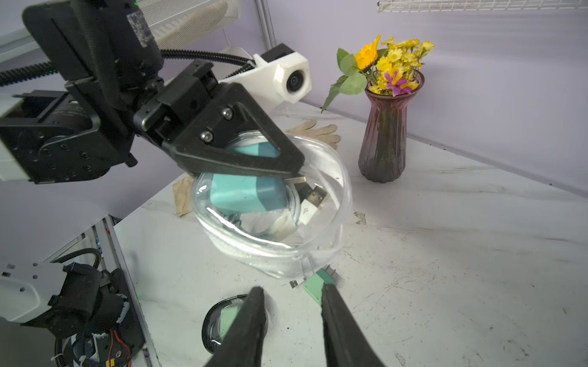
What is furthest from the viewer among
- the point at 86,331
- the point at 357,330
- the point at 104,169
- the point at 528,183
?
the point at 528,183

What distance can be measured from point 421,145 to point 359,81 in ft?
0.979

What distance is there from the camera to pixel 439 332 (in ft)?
1.011

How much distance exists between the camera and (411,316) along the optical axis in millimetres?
326

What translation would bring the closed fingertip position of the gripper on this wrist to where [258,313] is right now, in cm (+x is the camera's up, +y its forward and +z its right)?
(0.1, -1.4, -1.3)

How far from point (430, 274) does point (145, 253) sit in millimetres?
620

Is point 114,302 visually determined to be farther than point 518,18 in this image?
Yes

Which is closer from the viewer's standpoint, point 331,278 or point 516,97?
point 331,278

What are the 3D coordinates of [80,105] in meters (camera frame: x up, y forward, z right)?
(0.059, 0.177, -0.181)

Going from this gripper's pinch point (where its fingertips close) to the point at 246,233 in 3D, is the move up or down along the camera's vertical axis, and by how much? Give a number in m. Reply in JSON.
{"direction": "up", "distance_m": 0.021}

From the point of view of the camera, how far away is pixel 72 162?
0.585 ft

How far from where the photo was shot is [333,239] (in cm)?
11.9

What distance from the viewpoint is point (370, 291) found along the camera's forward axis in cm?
35.9

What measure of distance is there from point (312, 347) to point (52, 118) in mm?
408

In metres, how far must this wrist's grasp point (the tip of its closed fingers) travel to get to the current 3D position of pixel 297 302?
0.318

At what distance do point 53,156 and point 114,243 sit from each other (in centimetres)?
50.3

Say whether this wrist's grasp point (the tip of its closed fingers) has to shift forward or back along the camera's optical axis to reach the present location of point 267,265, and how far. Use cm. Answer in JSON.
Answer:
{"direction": "forward", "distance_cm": 2.1}

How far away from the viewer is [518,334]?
29.0 centimetres

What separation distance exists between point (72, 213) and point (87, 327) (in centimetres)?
35.9

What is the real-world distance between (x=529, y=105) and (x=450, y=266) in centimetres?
32.0

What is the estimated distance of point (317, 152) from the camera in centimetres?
13.2

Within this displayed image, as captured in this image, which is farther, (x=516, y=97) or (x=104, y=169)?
(x=516, y=97)

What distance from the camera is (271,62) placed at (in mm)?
186

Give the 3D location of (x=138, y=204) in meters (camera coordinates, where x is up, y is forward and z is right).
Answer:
(-0.076, 0.674, -0.497)

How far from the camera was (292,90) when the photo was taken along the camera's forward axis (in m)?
0.198

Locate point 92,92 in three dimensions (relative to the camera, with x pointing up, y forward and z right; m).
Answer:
(0.066, 0.167, -0.161)

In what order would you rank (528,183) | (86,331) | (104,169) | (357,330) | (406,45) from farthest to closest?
(528,183)
(86,331)
(406,45)
(104,169)
(357,330)
